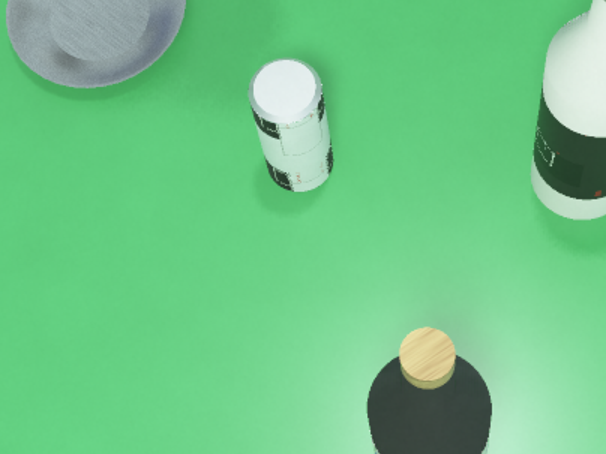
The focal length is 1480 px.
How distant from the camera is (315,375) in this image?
1.119 meters

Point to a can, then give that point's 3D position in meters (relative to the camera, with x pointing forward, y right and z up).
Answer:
[291,123], at (1.056, -0.008, 0.074)

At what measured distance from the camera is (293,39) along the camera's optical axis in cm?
122.7

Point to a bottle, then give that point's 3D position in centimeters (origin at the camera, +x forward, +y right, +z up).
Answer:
[597,95], at (96.5, 18.9, 8.5)

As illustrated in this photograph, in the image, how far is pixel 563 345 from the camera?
43.78 inches

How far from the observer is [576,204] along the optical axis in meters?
1.120

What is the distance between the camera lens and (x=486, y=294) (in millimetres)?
1132

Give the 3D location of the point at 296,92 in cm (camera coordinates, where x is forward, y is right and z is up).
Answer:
(105.9, -0.5, 9.7)

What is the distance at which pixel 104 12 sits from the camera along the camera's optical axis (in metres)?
1.248

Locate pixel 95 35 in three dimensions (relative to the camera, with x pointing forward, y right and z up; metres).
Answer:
(1.241, -0.175, 0.162)

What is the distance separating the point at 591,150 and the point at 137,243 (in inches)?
14.38

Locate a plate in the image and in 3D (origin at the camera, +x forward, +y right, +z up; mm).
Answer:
(95, 8), at (1250, -177, 187)

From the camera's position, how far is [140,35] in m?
1.237

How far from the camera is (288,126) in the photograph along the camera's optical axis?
3.476ft
